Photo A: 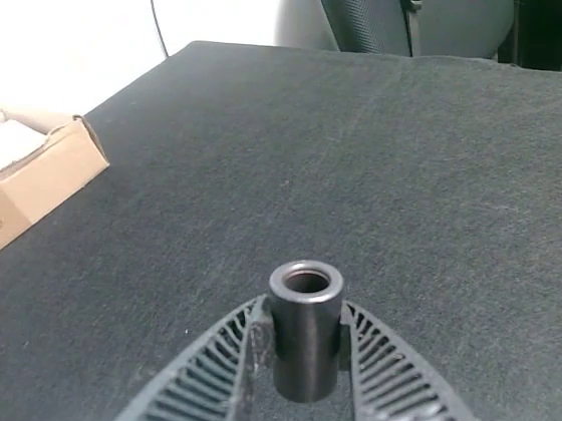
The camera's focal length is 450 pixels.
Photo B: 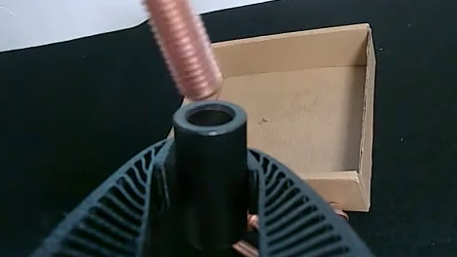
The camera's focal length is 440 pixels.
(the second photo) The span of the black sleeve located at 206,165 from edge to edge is 1.9 cm.
